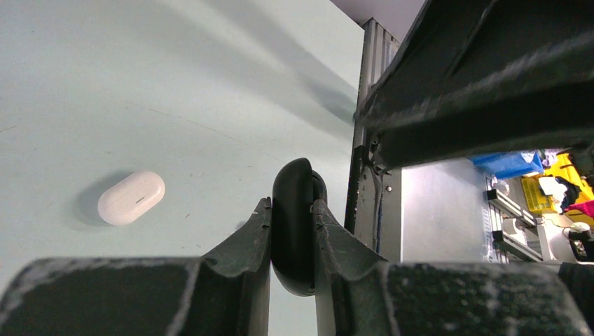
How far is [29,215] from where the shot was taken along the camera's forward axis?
0.269 m

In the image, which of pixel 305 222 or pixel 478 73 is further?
pixel 305 222

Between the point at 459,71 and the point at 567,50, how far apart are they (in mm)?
31

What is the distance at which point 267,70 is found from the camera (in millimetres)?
493

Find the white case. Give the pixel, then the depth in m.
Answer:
(131, 197), 0.301 m

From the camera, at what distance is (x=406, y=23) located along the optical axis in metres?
0.750

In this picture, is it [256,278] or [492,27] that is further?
[492,27]

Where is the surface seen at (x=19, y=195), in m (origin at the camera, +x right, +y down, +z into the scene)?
(-0.253, 0.025, 0.269)

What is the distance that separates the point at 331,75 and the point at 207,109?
283mm

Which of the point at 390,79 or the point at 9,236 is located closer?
the point at 390,79

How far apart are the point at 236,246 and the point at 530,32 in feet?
0.397

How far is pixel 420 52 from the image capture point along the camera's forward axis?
0.126 meters

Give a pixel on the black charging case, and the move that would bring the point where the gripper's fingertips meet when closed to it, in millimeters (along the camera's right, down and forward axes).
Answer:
(294, 224), offset (0, 6, -17)

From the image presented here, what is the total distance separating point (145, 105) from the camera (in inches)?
14.15

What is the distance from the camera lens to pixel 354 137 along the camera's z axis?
576 millimetres

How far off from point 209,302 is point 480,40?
0.127 metres

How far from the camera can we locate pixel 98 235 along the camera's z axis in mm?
295

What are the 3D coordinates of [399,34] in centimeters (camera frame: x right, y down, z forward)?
(26.1, -34.9, 78.1)

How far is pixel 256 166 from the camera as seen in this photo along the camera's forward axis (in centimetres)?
42.7
